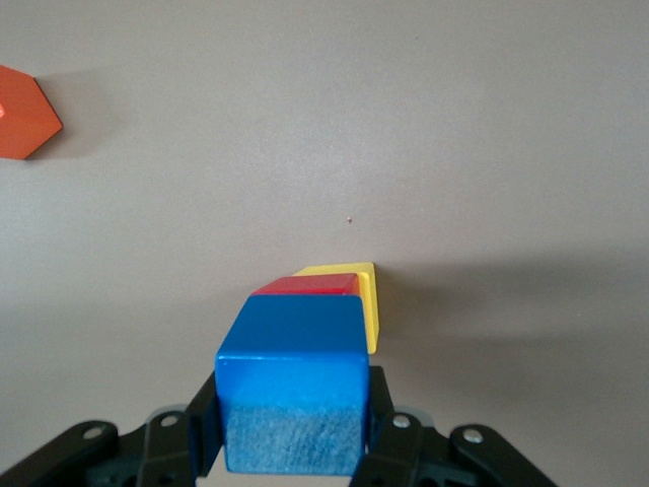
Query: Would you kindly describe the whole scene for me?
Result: A black gripper is at the bottom of the view with a blue block between its fingers, and red and yellow pieces are visible just behind the block. An orange-red object with angled sides is partly in view at the upper left. Everything is set against a plain grey surface, with a soft shadow stretching to the right.
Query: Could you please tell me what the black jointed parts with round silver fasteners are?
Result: The gripper's fingers
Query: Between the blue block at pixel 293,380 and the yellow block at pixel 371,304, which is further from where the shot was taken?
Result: The yellow block
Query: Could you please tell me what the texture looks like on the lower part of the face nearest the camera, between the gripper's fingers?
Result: Rough and mottled, with a scuffed look
